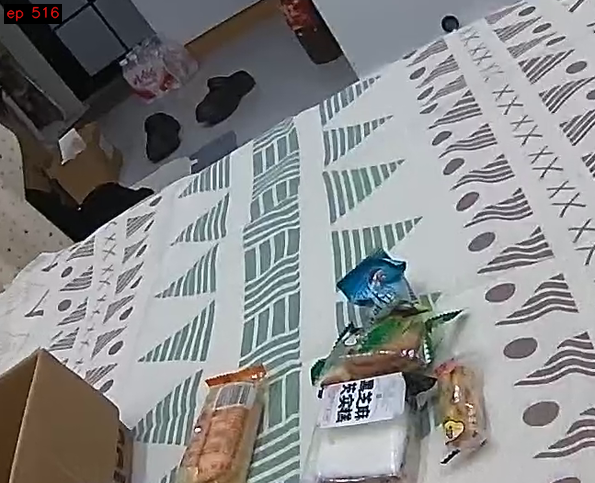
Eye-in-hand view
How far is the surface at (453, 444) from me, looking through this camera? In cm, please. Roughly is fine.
Roughly 30 centimetres

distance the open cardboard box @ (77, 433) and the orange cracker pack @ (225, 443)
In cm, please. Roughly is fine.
Roughly 10 centimetres

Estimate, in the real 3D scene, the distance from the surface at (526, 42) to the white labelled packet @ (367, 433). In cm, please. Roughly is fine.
Roughly 39 centimetres

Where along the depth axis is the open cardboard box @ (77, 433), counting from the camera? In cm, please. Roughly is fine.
Roughly 40 centimetres

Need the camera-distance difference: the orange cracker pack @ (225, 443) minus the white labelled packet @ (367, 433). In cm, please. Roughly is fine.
Roughly 5 centimetres

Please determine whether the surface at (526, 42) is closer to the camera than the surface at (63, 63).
Yes

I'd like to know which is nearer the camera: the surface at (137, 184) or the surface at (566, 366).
The surface at (566, 366)

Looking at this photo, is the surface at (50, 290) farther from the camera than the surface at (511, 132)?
Yes

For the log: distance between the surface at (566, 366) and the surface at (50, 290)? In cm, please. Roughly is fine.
Roughly 62 centimetres

